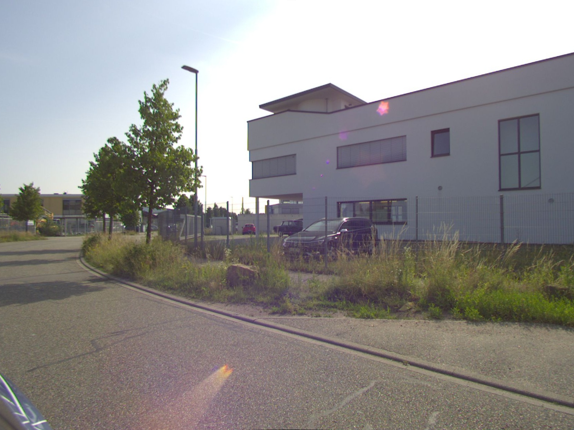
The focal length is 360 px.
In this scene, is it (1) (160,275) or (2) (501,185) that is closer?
(1) (160,275)

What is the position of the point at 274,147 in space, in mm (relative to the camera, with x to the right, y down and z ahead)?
(-1060, -5383, 29470)

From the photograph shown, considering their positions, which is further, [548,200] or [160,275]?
[548,200]

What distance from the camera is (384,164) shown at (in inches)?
913

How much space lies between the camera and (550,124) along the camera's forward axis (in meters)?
17.3

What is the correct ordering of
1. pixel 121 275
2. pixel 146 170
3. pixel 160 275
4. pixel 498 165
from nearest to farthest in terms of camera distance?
pixel 160 275 < pixel 121 275 < pixel 146 170 < pixel 498 165

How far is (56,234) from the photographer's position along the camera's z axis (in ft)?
165

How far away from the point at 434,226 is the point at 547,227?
5.46 m

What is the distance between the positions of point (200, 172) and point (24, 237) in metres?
32.3

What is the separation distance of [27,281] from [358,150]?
19.9 m

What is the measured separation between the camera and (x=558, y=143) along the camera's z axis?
1706 centimetres

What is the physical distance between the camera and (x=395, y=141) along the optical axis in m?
22.7

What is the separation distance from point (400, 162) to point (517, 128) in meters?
6.48

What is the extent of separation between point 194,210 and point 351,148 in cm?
1287

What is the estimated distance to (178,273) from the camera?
9225mm

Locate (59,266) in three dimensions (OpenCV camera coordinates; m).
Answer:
(-8.47, 1.87, 13.49)

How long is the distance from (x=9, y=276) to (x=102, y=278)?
2800 mm

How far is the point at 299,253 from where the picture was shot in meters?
10.9

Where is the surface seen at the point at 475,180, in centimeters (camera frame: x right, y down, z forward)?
(1035, -185, 1943)

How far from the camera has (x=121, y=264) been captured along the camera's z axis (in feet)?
34.1

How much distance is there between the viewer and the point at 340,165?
2535 cm

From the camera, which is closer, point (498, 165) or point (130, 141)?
point (130, 141)

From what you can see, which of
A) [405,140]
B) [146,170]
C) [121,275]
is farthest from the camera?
[405,140]
